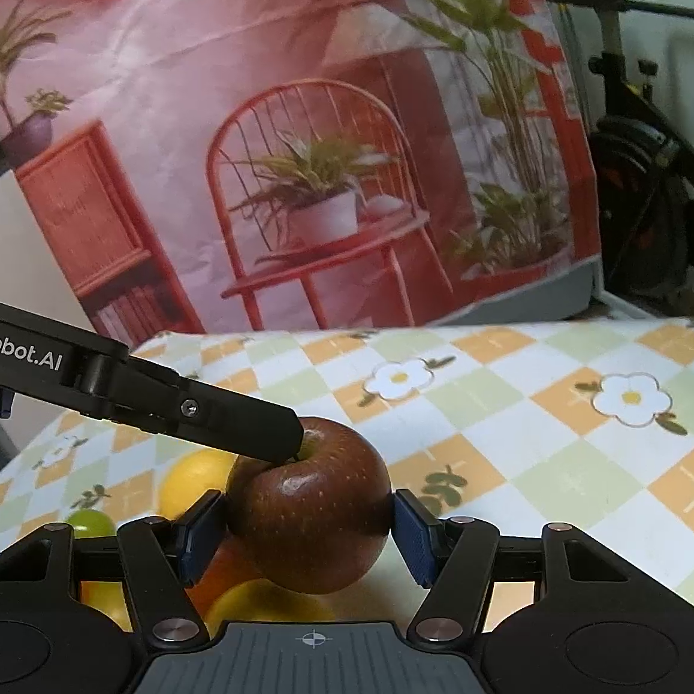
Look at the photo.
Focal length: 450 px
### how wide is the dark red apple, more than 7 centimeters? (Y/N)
N

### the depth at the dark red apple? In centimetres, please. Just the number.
12.3

